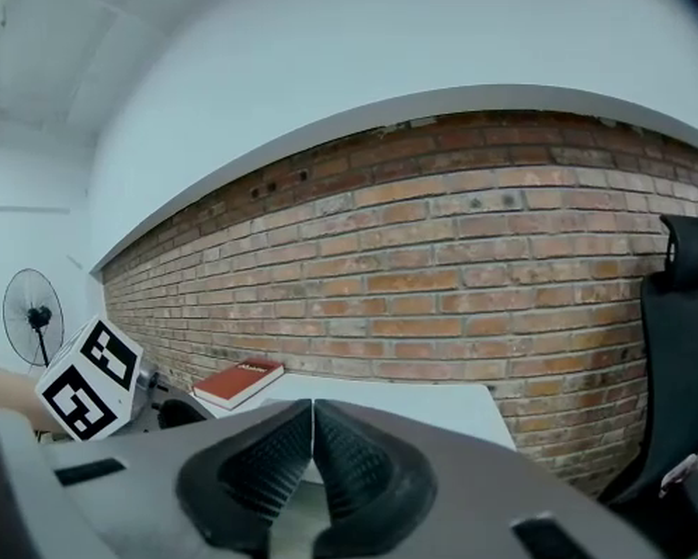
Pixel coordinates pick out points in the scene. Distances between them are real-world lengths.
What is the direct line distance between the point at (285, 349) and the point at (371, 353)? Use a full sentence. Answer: A string stretched from the point at (285, 349) to the point at (371, 353) would measure 27.2 centimetres.
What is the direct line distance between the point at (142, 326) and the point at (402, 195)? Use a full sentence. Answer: A string stretched from the point at (142, 326) to the point at (402, 195) would measure 160.3 centimetres.
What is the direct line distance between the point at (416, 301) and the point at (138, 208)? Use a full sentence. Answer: A string stretched from the point at (416, 301) to the point at (138, 208) would measure 124.1 centimetres.
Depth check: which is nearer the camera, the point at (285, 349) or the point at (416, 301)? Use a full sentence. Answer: The point at (285, 349) and the point at (416, 301) differ in depth, and the closer of them is the point at (416, 301).
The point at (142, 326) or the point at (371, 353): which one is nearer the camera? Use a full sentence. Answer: The nearer to the camera, of the point at (142, 326) and the point at (371, 353), is the point at (371, 353).
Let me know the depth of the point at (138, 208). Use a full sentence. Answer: The point at (138, 208) lies at roughly 70.1 centimetres from the camera.
